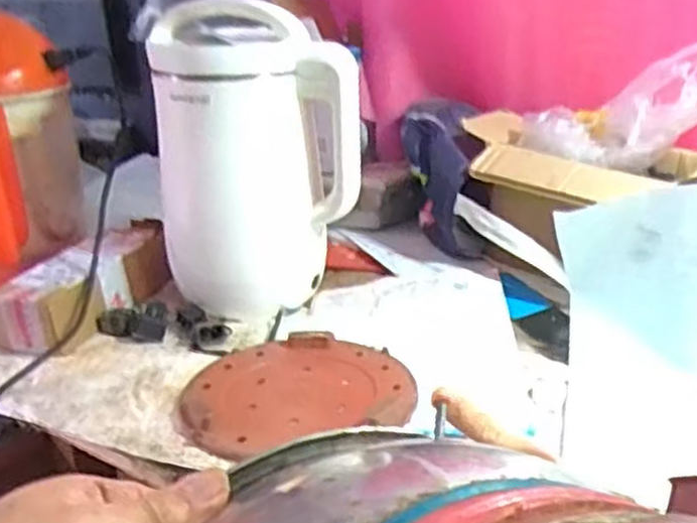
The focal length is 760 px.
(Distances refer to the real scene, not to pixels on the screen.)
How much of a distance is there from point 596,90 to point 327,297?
0.422 meters

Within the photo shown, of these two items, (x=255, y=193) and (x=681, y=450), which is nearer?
(x=681, y=450)

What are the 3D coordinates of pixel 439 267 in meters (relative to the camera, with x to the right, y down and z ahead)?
(0.106, 0.008, 0.879)

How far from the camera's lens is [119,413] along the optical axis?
65.0 centimetres

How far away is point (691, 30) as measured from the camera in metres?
0.847

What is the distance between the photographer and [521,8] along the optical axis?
2.916ft

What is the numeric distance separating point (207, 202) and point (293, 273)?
11.7cm

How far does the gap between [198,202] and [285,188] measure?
0.290 ft

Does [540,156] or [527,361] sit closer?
[527,361]

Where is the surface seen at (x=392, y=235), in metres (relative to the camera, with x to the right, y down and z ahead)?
(0.057, -0.032, 0.977)

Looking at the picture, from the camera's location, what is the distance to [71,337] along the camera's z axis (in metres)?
0.748

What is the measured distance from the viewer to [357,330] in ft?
2.534

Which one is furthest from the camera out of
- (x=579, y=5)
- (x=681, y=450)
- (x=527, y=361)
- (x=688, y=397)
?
(x=579, y=5)

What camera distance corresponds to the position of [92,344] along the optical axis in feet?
2.480

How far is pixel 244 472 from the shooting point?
0.321 meters

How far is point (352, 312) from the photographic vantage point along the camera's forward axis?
807 mm

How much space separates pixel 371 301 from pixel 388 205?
0.191 m

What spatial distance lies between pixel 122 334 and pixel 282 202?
208 mm

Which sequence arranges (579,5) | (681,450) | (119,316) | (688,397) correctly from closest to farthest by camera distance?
(681,450)
(688,397)
(119,316)
(579,5)

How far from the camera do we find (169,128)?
769 mm

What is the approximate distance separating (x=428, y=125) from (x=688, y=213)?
1.140ft

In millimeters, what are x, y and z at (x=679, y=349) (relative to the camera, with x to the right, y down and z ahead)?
(297, 79, 666)

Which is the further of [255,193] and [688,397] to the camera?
[255,193]
